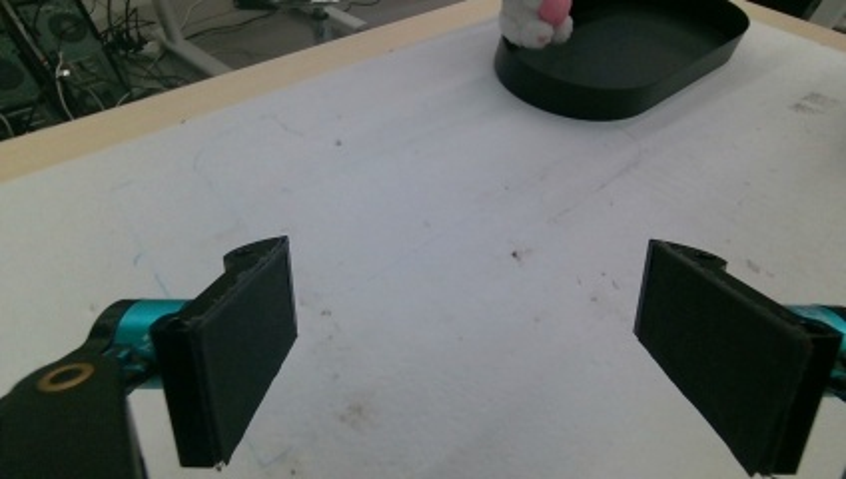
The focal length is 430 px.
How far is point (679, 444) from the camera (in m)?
0.194
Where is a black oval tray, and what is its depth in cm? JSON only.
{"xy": [645, 44], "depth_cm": 45.2}
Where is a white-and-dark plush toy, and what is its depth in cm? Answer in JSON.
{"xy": [535, 20], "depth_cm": 34.1}
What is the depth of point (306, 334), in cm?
22.0
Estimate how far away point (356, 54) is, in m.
0.446
